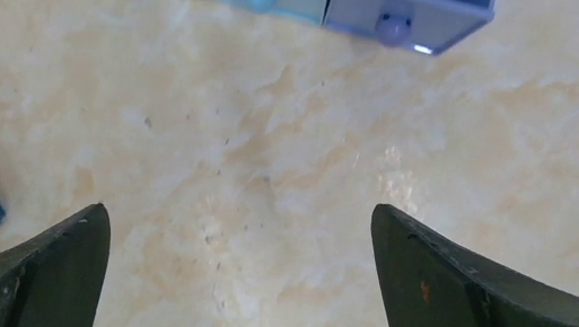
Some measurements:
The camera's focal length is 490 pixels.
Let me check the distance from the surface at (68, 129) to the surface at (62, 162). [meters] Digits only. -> 0.022
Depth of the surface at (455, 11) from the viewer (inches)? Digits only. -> 9.2
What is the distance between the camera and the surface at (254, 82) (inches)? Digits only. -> 12.0
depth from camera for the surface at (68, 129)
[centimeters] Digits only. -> 30.5
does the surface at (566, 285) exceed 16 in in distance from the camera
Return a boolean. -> False
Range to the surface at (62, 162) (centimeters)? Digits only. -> 30.5
